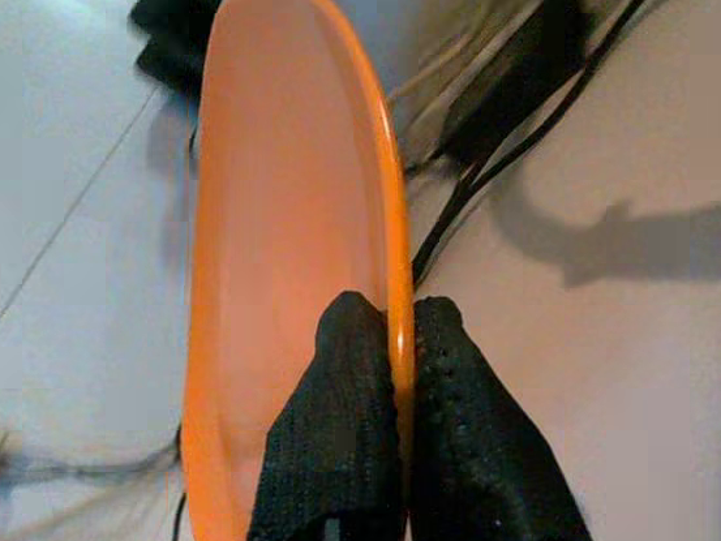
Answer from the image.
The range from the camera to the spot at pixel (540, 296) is 10 in.
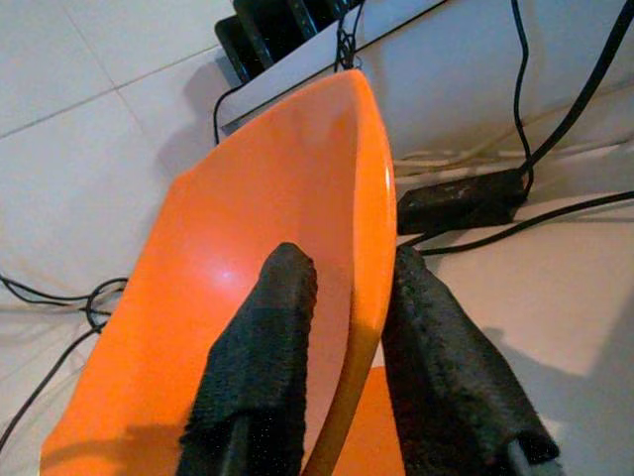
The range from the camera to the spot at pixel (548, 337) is 10 in.
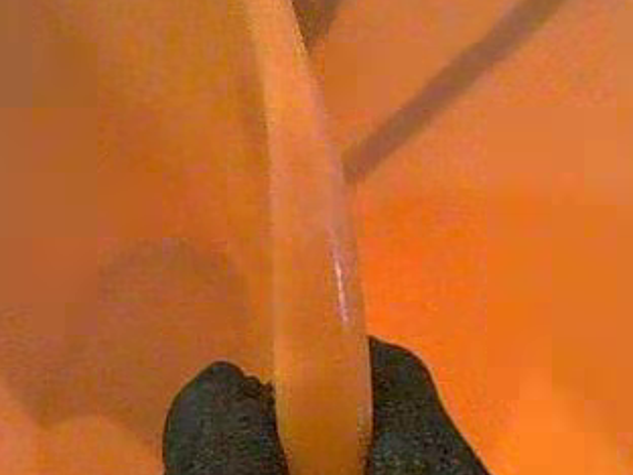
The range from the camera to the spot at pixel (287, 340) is 3 in.
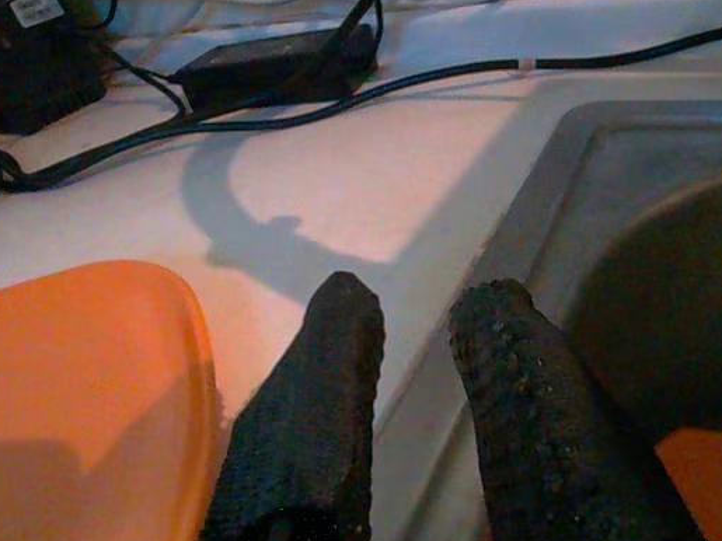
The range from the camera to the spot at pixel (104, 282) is 8 in.
